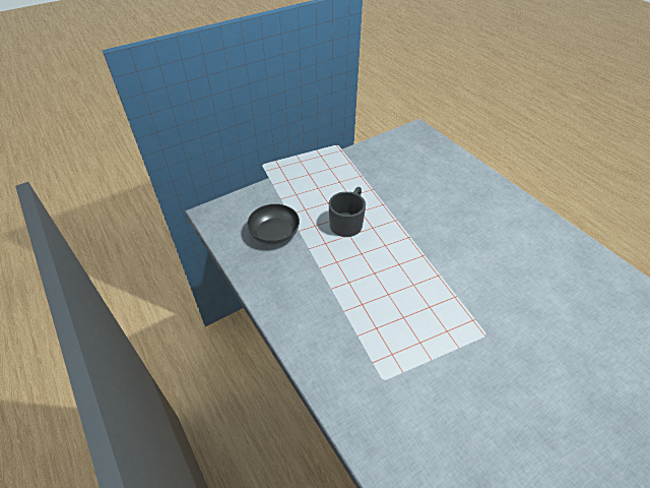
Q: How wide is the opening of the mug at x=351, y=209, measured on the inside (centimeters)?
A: 6 centimetres.
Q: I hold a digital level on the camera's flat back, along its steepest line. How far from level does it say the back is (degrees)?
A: 42 deg.
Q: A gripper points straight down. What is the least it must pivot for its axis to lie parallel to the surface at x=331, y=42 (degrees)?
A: 0 deg.
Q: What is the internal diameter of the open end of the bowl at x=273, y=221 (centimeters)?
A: 10 centimetres.
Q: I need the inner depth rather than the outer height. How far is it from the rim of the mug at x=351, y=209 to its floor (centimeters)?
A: 5 centimetres.
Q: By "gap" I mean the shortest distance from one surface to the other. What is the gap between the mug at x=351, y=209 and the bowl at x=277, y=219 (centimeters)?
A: 6 centimetres.
